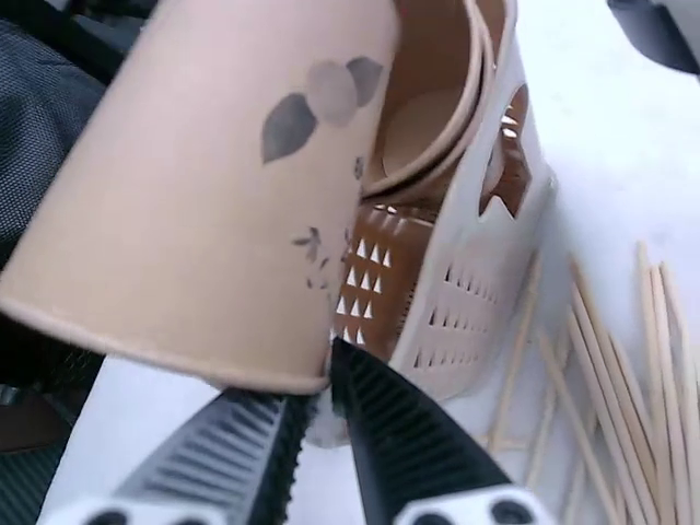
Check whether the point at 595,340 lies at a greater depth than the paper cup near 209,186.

yes

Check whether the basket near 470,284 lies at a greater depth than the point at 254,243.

yes

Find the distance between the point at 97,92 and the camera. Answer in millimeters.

I'd estimate 580 millimeters.

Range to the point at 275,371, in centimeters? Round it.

I'd estimate 13 centimeters.

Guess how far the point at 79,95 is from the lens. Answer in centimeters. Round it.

Maybe 56 centimeters.

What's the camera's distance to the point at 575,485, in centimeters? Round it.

It's about 25 centimeters away.

